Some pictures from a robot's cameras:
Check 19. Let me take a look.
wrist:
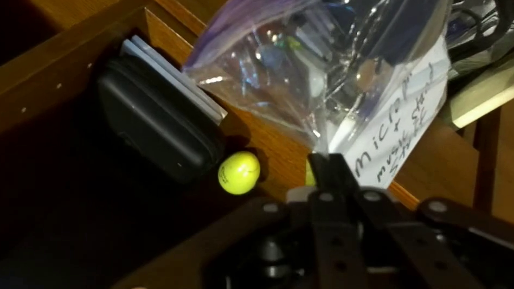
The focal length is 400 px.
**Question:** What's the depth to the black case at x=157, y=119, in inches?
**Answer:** About 12.4 inches.

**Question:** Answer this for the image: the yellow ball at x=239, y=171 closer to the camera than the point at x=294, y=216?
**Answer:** No.

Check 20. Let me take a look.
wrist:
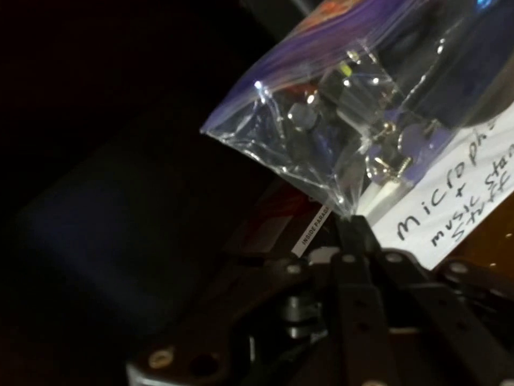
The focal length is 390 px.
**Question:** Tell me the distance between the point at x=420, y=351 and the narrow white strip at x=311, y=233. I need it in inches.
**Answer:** About 11.6 inches.

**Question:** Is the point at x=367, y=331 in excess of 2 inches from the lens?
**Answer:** Yes.

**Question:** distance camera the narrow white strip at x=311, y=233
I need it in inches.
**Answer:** About 15.0 inches.

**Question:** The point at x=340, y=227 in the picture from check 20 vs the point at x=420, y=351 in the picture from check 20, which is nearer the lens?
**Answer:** The point at x=420, y=351 in the picture from check 20.

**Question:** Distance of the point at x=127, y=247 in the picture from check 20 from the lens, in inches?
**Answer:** About 22.1 inches.

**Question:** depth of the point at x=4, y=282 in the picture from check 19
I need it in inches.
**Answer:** About 21.0 inches.

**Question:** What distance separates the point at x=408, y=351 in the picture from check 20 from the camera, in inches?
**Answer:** About 3.4 inches.

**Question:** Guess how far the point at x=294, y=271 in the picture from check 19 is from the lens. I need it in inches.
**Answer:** About 5.1 inches.

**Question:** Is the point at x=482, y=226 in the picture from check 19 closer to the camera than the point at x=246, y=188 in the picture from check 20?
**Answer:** Yes.

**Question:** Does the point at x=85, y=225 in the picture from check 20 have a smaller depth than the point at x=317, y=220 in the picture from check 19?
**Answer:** No.

